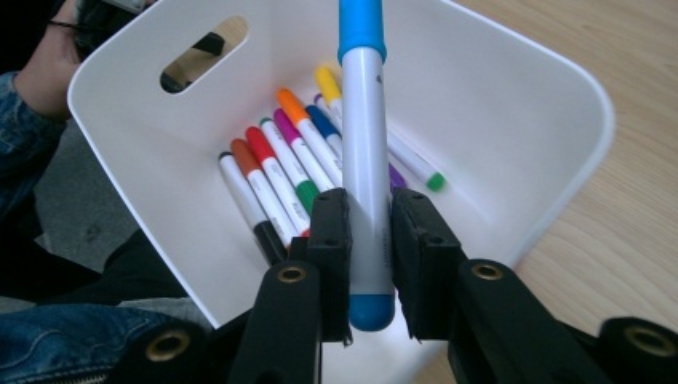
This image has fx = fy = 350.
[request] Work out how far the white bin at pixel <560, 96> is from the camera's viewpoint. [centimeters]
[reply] Roughly 16.1 centimeters from the viewpoint.
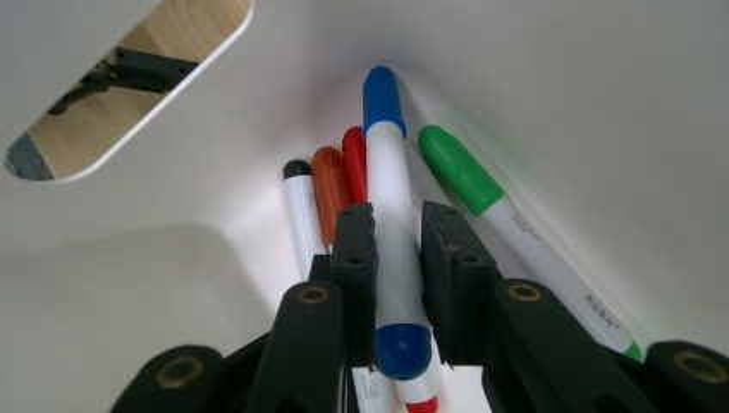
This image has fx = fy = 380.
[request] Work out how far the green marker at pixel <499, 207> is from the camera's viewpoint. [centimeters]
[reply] Roughly 16.4 centimeters from the viewpoint.
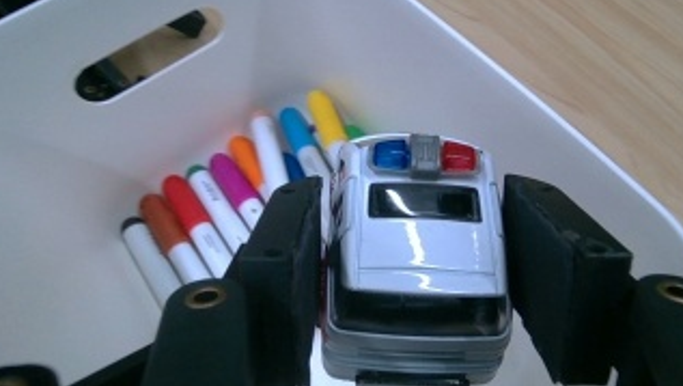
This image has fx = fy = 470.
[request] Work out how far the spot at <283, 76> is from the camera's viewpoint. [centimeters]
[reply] Roughly 29.1 centimeters from the viewpoint.
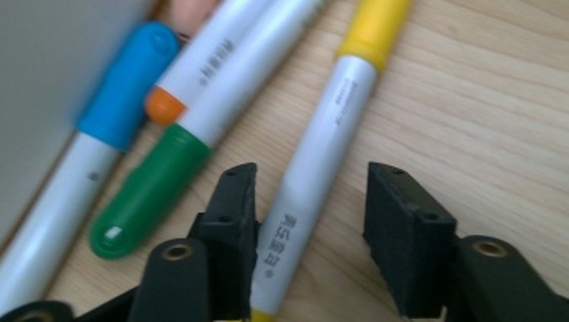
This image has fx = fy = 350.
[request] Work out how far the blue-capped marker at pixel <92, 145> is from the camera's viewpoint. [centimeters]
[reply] Roughly 11.4 centimeters from the viewpoint.
